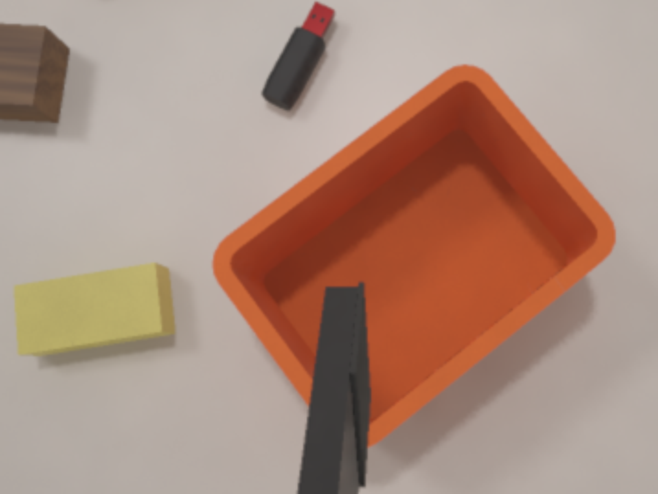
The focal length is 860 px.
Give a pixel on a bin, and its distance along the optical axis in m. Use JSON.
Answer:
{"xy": [419, 243], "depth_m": 0.300}

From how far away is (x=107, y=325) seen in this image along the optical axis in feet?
0.963

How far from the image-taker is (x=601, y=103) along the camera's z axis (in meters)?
0.302

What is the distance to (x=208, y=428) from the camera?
30.2 centimetres

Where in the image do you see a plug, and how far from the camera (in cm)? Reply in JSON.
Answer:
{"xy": [298, 59], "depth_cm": 30.4}

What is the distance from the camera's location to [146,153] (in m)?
0.318

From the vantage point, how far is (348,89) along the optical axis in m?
0.313

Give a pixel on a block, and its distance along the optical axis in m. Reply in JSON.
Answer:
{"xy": [94, 309], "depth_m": 0.295}

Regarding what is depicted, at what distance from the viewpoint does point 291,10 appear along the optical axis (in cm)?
32.0

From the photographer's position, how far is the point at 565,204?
254 mm

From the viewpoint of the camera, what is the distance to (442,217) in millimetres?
300
